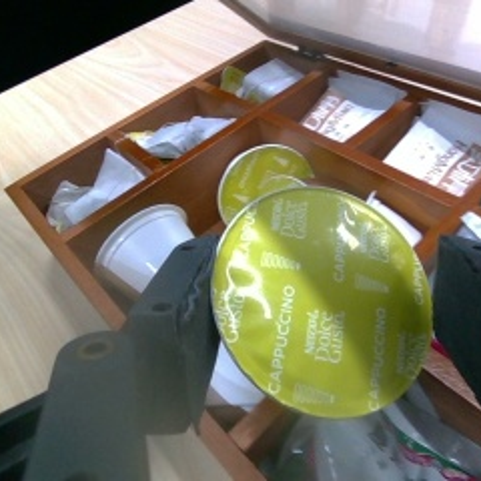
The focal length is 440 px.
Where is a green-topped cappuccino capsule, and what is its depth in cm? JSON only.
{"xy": [321, 297], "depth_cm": 8.6}
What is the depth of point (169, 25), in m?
0.493
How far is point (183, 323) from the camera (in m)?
0.069
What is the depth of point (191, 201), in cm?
23.8
